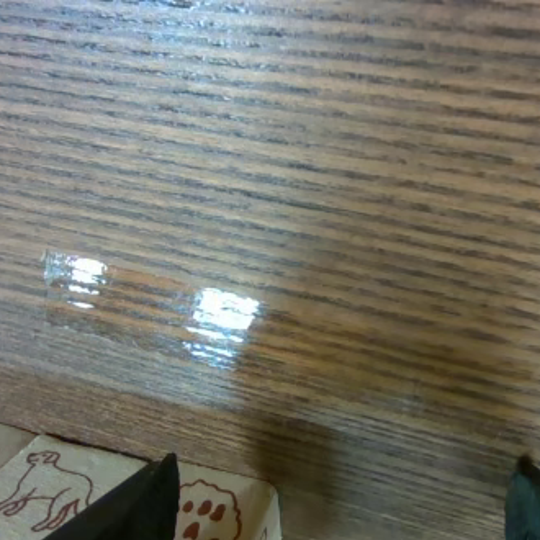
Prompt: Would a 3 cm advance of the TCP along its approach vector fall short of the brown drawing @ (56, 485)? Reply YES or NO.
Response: NO

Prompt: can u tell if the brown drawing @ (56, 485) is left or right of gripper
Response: left

